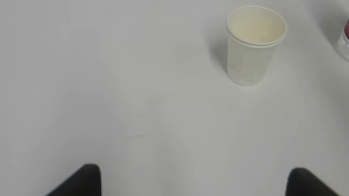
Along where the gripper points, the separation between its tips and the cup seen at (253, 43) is 27.7 centimeters.
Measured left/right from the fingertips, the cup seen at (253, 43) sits 6.6 centimeters to the right.
